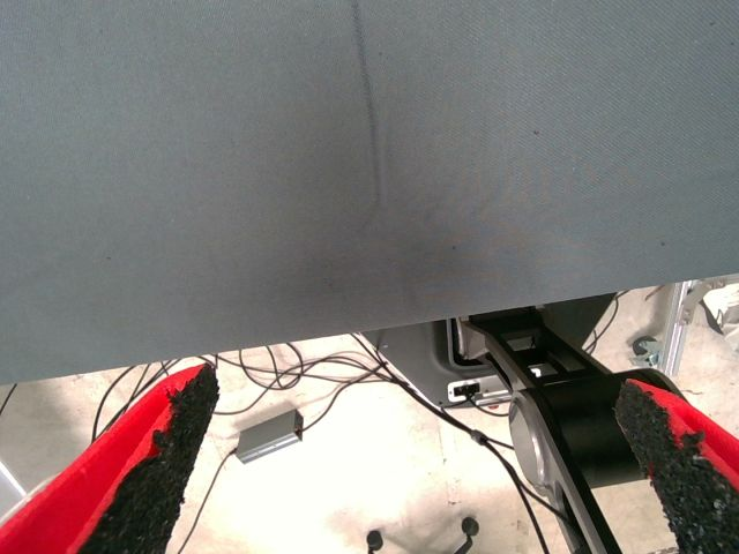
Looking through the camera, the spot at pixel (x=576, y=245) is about 22.4 cm away.
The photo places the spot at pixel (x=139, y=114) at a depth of 17.7 cm.
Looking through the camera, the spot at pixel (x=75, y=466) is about 6.5 cm away.
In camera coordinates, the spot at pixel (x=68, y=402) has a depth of 132.2 cm.
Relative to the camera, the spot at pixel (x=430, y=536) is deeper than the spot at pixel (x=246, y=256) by 156.7 cm.
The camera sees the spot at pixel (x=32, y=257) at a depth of 20.1 cm.
